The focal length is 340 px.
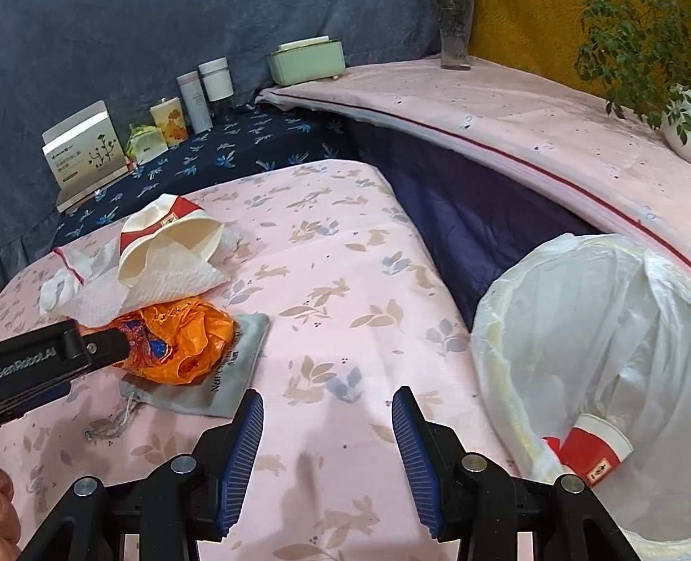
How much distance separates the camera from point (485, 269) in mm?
674

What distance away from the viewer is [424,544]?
117mm

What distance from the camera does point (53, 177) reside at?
665 mm

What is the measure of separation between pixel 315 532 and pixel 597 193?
1.187ft

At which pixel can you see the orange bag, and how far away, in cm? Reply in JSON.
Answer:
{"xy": [180, 345], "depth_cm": 19.5}

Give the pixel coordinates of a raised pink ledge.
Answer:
(547,135)

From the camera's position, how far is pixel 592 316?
0.879 ft

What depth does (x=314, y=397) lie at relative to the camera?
7.30 inches

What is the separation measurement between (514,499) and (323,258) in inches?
9.31

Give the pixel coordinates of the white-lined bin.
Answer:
(630, 302)

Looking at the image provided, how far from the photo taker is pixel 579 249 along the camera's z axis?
23.5 cm

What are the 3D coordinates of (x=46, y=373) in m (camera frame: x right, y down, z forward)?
(-0.115, 0.033, 0.092)

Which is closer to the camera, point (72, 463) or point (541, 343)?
point (72, 463)

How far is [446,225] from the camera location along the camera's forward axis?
0.715 meters

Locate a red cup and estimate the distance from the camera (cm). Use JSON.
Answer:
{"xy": [591, 450], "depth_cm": 26.8}

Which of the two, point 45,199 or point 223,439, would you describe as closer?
point 223,439

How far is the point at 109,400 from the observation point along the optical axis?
0.640 ft

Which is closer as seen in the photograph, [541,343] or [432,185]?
[541,343]

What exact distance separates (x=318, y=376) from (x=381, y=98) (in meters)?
0.495

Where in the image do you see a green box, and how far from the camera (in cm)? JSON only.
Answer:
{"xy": [305, 60], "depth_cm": 76.2}

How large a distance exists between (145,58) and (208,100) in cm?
24.0

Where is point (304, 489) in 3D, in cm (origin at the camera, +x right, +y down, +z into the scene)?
(-1.9, 10.1, 14.5)
